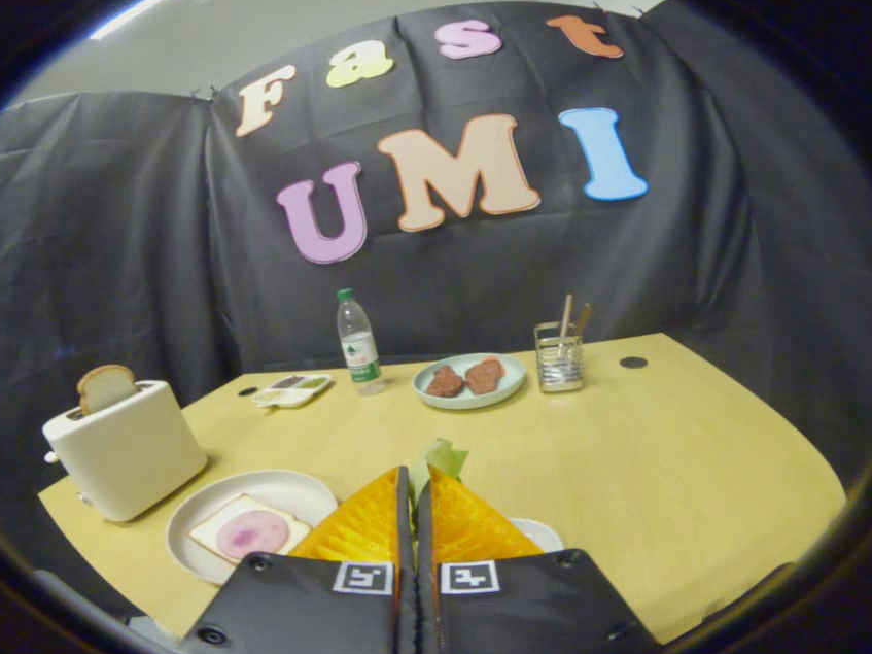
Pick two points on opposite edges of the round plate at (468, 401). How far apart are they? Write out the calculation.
True span ≈ 21.2 cm
Opposite edges: (414, 388), (524, 374)
Apparent span = √((524 − 414)² + (388 − 374)²) = 111 px
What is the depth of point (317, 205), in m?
0.945
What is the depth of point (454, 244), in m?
0.865
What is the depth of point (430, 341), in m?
0.972
